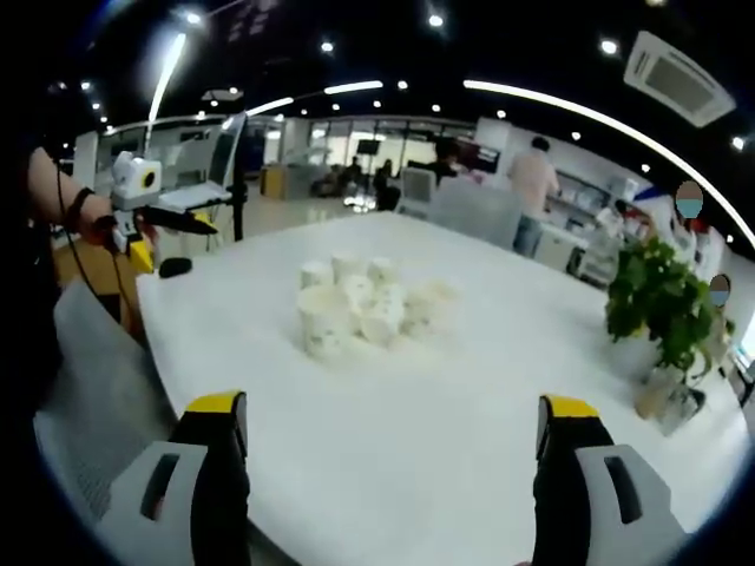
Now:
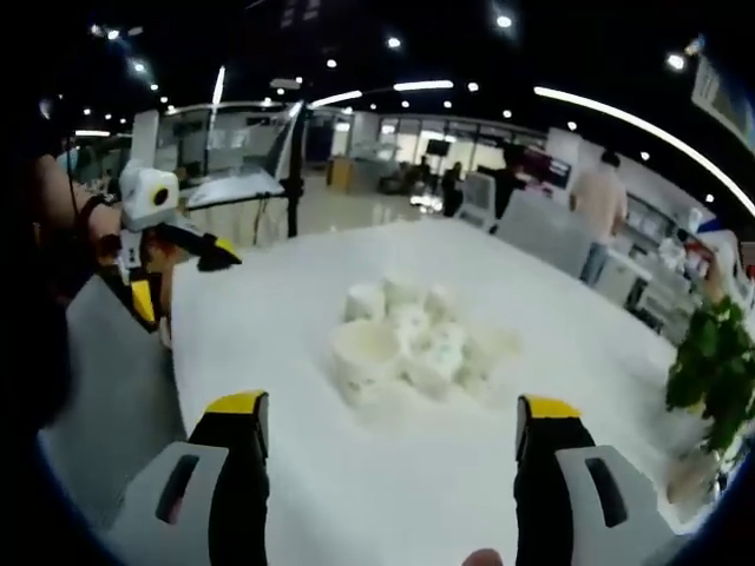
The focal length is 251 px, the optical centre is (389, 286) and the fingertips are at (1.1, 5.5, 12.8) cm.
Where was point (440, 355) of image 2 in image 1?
[385, 307]
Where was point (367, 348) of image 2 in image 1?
[324, 302]
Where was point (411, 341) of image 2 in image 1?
[360, 301]
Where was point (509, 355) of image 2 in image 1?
[443, 301]
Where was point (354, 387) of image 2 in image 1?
[316, 340]
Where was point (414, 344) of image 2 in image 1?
[363, 303]
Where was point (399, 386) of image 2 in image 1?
[354, 339]
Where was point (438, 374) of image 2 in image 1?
[386, 324]
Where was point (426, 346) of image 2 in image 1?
[373, 303]
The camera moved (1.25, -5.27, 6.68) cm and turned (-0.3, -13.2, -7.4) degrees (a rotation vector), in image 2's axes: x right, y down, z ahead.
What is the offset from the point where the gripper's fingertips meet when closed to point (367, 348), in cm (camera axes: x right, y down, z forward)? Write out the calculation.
In image 1: (324, 302)
Lens distortion: small
Corrected for the turn = (324, 302) rotated by (0.3, 13.2, 7.4) degrees = (382, 296)
Shift in y = 296 - 348 = -52 px
Pixels from centre = 296 - 286 = 10 px
Depth = (focal length · move down - pixels from centre · move ahead) / shift = (251 · (-5.27) - 10 · 6.68) / (-52) = (-1322.77 - 66.8) / (-52) = -1389.57 / (-52) = 26.7 cm
Right of the camera ≈ -2.5 cm
Down from the camera ≈ 6.7 cm
Offset = (right, down, depth) - fingertips = (-2.5, 6.7, 26.7) - (1.1, 5.5, 12.8) = (-3.6, 1.2, 13.9) cm
Would the fingertips close on that exact spot? no
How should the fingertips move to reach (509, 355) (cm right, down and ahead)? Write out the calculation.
In image 1: (443, 301)
Lens distortion: too large to triangulate
Estimated depth ≈ 28.8 cm
Right of the camera ≈ 15.3 cm
Down from the camera ≈ 8.8 cm
Offset = (right, down, depth) - fingertips = (15.3, 8.8, 28.8) - (1.1, 5.5, 12.8) = (14.2, 3.3, 16.0) cm
Would the fingertips close on that exact spot? no
